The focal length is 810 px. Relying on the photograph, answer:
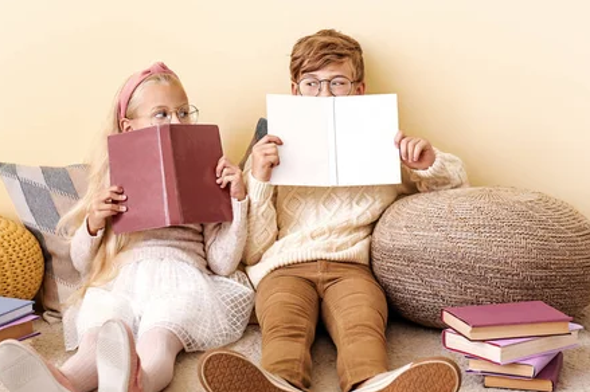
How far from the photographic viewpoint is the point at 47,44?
7.10 feet

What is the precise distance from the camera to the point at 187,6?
7.06 feet

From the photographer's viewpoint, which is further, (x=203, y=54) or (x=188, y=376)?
(x=203, y=54)

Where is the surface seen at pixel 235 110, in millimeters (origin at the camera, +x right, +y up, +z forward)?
(-159, 230, 2184)

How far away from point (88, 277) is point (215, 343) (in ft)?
1.29

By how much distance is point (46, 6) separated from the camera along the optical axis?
2.15 metres

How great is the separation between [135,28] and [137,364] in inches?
43.6

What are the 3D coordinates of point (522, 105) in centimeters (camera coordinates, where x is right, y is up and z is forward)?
(60, 24, 219)

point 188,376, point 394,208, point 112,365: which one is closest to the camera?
point 112,365

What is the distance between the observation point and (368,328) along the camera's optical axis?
1576 mm

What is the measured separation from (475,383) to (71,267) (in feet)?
3.45

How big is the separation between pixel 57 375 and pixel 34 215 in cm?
80

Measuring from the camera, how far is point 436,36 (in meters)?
2.16

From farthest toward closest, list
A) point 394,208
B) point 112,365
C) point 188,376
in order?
point 394,208 > point 188,376 > point 112,365

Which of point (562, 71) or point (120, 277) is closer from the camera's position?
point (120, 277)

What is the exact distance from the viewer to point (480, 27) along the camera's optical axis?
216 cm

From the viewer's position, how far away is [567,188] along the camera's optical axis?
7.30 ft

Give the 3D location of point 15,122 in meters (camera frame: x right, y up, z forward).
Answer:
(-0.76, 0.20, 2.19)

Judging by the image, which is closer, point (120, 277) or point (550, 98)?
point (120, 277)

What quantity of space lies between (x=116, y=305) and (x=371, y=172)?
0.63 metres

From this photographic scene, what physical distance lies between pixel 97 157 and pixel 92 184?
0.07 metres

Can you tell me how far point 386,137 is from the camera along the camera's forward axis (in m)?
1.82

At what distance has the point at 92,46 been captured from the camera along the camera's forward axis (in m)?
2.16
